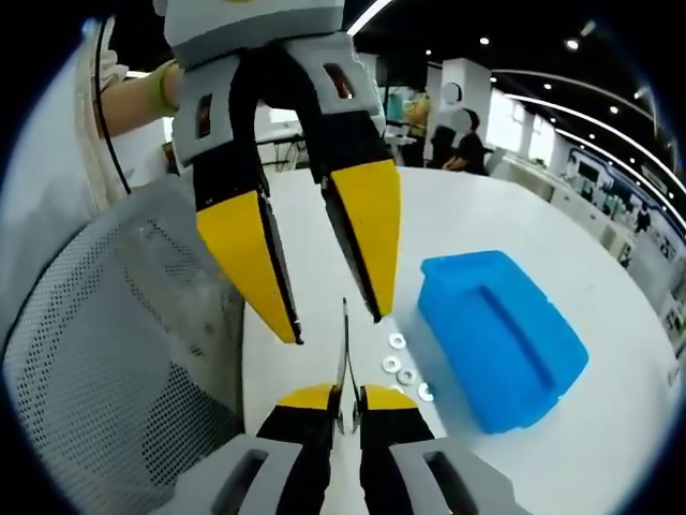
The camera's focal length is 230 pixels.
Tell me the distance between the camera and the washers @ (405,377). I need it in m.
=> 0.168 m
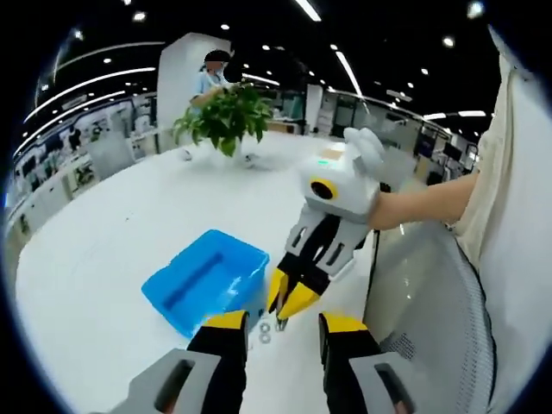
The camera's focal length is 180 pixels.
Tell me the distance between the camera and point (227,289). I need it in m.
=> 0.266 m
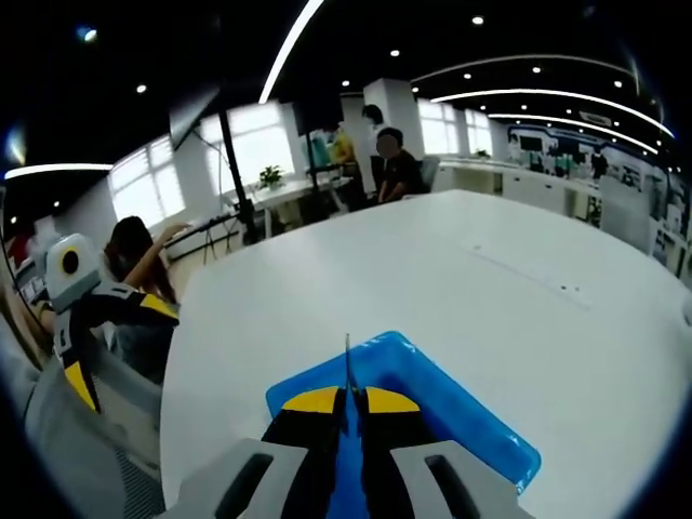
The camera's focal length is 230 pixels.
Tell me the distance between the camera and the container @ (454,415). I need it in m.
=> 0.134 m
